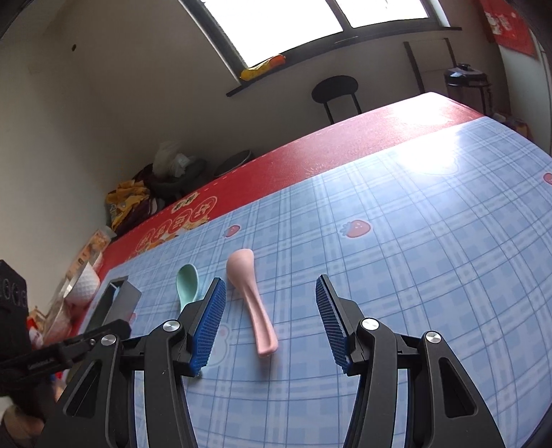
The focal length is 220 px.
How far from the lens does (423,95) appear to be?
1.209ft

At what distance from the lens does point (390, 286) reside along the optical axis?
0.146 m

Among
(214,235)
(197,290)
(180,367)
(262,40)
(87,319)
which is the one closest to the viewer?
(180,367)

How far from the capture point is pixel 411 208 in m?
0.186

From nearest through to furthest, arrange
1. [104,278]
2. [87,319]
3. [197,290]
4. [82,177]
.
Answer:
1. [197,290]
2. [87,319]
3. [104,278]
4. [82,177]

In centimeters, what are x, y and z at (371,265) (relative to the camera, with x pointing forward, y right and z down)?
(16.8, 7.9, 3.4)

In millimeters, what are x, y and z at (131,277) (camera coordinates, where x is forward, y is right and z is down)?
(385, -303, 112)

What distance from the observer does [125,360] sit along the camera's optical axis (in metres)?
0.057

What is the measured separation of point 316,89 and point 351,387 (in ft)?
3.737

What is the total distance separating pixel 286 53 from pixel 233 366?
126.4 centimetres

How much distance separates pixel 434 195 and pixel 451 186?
0.084 ft

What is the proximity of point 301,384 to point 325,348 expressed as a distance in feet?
0.104

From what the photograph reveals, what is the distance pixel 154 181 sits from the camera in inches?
39.97

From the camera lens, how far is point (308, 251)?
216 millimetres

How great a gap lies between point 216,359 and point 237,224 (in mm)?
200

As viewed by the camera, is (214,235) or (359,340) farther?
(214,235)

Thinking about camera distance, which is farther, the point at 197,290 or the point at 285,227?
the point at 285,227

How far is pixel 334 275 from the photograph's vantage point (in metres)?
0.181

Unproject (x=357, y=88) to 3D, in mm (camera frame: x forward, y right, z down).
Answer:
(869, 395, -653)

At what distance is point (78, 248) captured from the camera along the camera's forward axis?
72.2 centimetres

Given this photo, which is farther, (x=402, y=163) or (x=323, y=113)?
(x=323, y=113)

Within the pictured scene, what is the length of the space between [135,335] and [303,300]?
0.824ft

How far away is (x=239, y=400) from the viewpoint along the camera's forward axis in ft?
0.416
